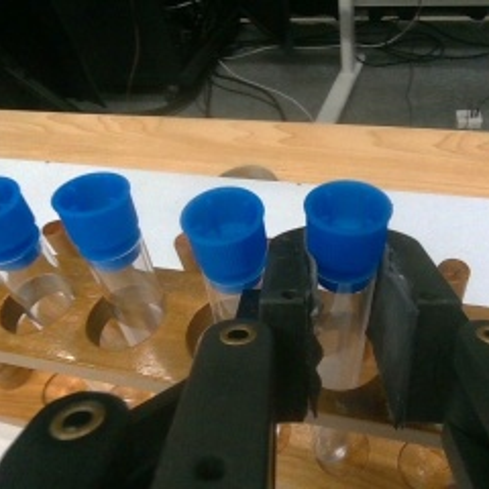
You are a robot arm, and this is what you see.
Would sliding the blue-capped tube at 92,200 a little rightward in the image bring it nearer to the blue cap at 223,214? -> yes
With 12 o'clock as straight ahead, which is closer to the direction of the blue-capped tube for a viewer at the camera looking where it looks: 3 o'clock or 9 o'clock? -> 9 o'clock
